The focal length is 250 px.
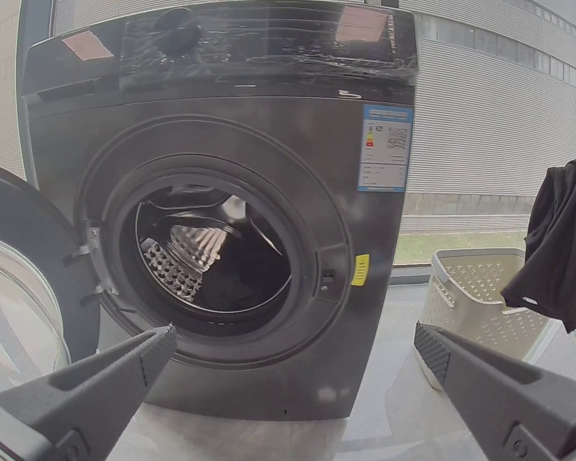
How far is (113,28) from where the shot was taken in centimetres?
22.8

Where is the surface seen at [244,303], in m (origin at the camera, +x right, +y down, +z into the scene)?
(-0.093, 0.157, 0.534)

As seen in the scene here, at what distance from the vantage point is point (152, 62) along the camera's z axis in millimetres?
243

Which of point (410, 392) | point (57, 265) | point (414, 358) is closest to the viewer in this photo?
point (57, 265)

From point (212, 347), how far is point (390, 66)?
0.528 meters

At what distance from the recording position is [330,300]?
0.400 meters

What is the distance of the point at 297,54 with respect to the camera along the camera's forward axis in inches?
9.56

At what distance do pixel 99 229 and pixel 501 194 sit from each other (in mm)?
1499

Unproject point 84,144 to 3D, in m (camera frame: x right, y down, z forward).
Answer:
(-0.296, -0.116, 0.293)

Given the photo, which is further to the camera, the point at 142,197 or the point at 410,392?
the point at 410,392

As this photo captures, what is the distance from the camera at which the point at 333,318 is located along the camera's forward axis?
0.412 metres

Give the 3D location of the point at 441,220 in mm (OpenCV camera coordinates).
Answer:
(704, -34, 1060)

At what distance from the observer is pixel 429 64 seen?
2.553ft

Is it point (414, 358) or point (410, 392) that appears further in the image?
point (414, 358)

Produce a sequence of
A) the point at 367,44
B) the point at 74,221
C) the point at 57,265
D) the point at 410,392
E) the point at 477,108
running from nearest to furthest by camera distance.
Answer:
the point at 367,44 < the point at 57,265 < the point at 74,221 < the point at 410,392 < the point at 477,108

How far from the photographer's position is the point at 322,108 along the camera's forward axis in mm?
275

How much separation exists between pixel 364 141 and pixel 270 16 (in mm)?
188

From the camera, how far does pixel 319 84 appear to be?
26.1 centimetres

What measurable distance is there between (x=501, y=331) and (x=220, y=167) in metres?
0.724

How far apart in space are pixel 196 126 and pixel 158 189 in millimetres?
105

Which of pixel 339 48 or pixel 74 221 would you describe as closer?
pixel 339 48

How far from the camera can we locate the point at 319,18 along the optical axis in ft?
0.758

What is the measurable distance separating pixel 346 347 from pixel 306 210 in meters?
0.276
